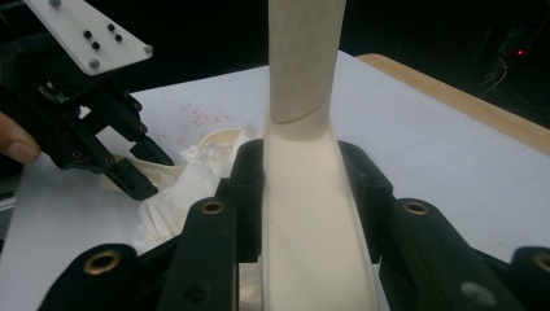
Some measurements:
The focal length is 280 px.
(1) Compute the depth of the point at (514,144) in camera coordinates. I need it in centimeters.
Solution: The point at (514,144) sits about 31.5 centimeters away.
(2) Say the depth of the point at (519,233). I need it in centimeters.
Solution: About 22.4 centimeters from the camera.
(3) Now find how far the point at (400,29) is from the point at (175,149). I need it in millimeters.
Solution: ~1312 millimeters
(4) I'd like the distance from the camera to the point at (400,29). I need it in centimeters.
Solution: It's about 127.4 centimeters away.
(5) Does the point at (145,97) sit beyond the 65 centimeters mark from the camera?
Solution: no
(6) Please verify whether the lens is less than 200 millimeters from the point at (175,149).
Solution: no
